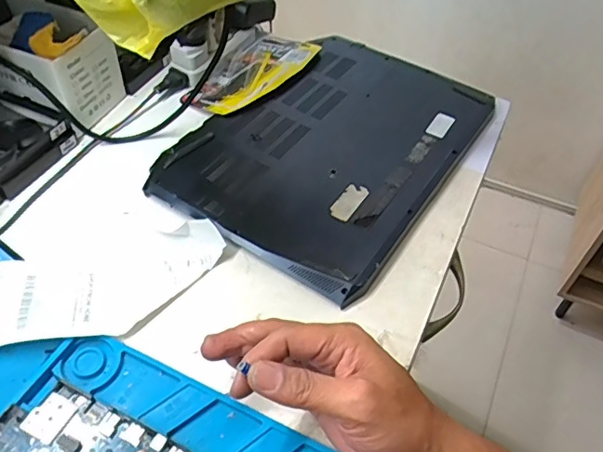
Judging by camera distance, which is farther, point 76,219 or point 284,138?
point 284,138

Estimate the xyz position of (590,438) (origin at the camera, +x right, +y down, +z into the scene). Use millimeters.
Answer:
(610, 449, 1145)

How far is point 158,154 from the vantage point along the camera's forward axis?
1.928ft

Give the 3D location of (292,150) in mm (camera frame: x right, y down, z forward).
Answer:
(-10, -82, 583)

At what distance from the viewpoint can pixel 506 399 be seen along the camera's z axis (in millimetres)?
1200

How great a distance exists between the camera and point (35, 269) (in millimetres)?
467

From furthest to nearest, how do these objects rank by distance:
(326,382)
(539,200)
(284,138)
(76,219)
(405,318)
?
(539,200), (284,138), (76,219), (405,318), (326,382)

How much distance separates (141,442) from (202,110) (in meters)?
0.390

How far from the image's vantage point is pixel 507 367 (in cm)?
124.1

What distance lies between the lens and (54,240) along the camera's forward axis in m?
0.509

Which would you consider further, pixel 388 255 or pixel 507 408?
pixel 507 408

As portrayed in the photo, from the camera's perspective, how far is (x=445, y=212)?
1.768 feet

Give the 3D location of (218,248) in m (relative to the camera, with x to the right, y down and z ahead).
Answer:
(-0.075, 0.020, 0.487)

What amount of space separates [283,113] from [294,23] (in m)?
1.321

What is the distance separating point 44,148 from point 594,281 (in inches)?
43.29

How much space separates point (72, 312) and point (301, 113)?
1.073 ft

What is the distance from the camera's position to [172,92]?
2.228ft

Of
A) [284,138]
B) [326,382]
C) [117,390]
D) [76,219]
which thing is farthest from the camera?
[284,138]

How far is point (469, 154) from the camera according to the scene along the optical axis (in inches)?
23.94

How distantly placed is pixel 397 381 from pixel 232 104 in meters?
0.403

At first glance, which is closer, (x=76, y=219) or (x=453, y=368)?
(x=76, y=219)

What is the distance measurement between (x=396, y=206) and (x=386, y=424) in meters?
0.253

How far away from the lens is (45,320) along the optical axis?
0.432m
